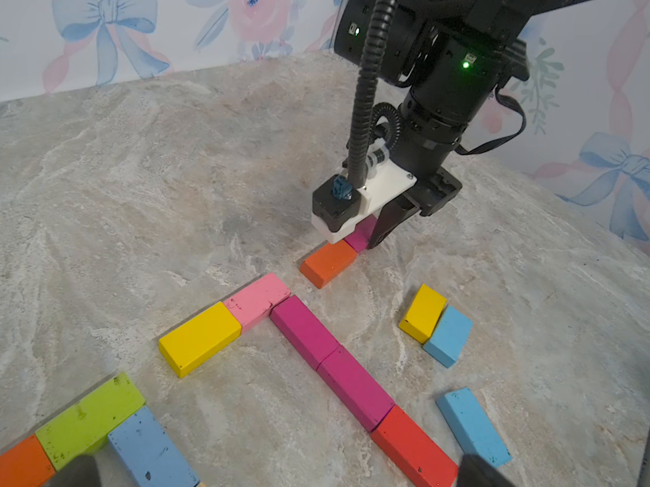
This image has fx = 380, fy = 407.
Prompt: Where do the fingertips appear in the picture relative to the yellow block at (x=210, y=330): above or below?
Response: Below.

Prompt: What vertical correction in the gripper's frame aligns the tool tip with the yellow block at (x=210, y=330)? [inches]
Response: 4.0 inches down.

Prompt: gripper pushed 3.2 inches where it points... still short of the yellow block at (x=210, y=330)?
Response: Yes.

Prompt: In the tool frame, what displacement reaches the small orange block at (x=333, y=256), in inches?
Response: 2.2 inches to the right, 3.5 inches down, 11.3 inches forward.

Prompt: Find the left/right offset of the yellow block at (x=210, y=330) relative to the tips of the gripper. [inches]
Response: 2.2 inches to the left.

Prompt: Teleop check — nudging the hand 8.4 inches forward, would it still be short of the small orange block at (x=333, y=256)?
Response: Yes.

